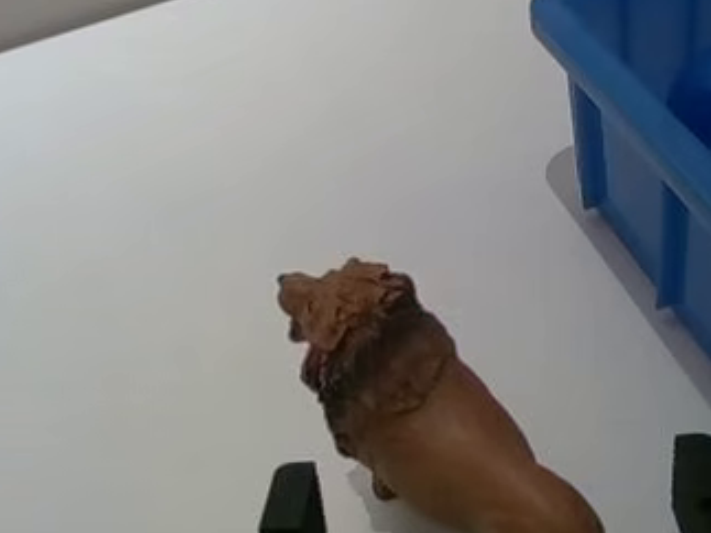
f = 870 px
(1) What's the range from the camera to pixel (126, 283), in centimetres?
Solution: 29.3
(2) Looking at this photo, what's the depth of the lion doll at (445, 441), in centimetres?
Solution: 16.3
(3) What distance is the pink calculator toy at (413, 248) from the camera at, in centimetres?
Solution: No pink calculator toy in this image.
